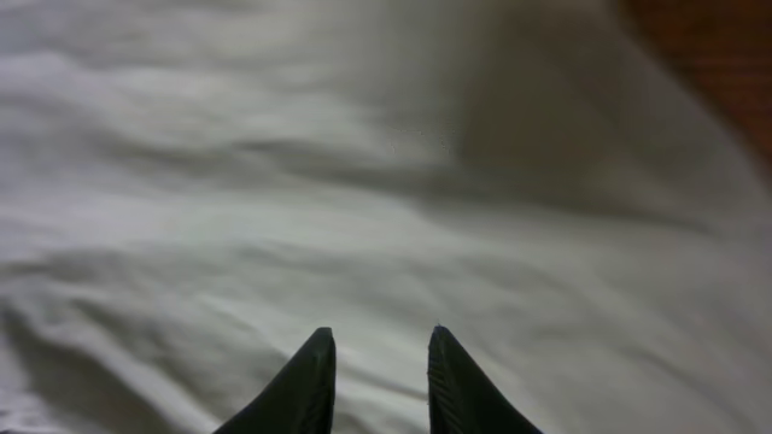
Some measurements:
Fingertips: closer than 20 cm to the cloth @ column 362, row 181?
Answer: yes
